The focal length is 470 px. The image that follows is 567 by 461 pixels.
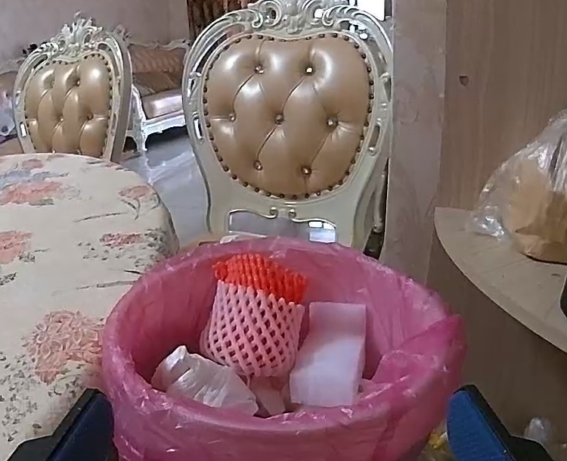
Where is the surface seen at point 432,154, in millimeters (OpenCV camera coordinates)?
(155, -81, 467)

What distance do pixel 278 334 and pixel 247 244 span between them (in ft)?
0.296

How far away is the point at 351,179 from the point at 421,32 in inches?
23.95

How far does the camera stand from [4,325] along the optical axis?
1.083ft

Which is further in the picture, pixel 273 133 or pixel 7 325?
pixel 273 133

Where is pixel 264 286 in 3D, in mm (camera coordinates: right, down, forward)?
(-15, 44, 369)

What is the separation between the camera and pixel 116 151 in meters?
1.379

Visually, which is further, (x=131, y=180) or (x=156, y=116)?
(x=156, y=116)

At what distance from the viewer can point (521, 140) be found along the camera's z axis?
41.0 cm

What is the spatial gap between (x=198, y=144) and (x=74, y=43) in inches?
26.71

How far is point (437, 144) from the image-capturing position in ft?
1.511

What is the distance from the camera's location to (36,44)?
3.556 metres

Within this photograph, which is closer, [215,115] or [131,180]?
[131,180]

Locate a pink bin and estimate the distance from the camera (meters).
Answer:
[278,453], 0.210 meters

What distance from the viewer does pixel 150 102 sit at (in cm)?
408.5

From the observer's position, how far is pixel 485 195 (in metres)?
0.401

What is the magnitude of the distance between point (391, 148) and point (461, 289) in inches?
6.75

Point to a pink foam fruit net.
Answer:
(251, 323)

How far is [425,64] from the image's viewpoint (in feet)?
1.437
